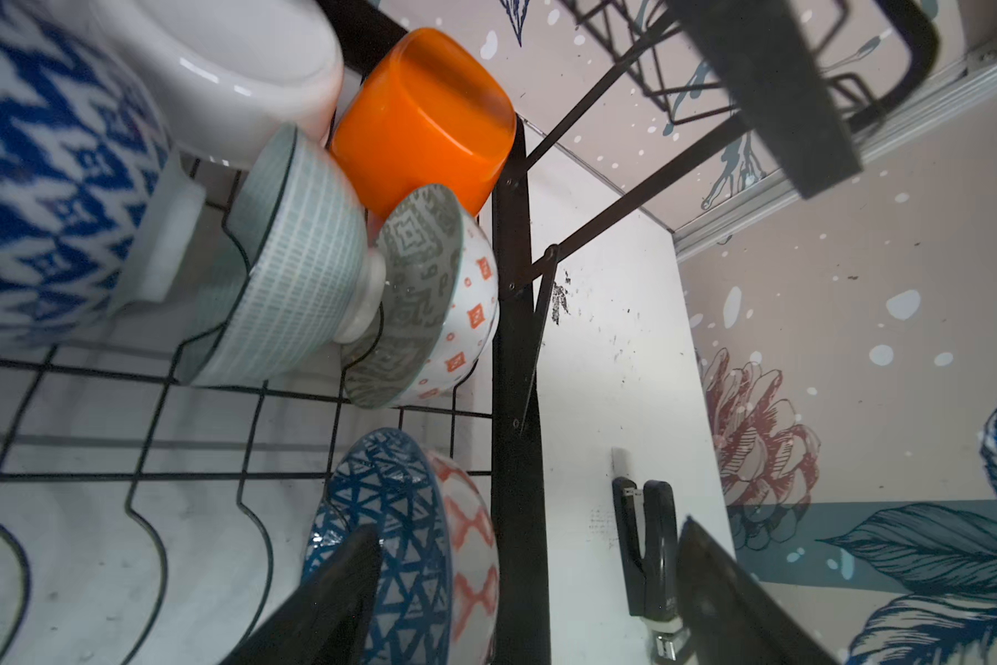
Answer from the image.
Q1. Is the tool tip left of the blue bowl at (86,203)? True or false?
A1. False.

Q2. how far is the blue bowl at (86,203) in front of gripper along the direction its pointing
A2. 0.050 m.

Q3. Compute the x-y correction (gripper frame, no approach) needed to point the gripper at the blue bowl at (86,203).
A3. 0.126 m left; 0.069 m up.

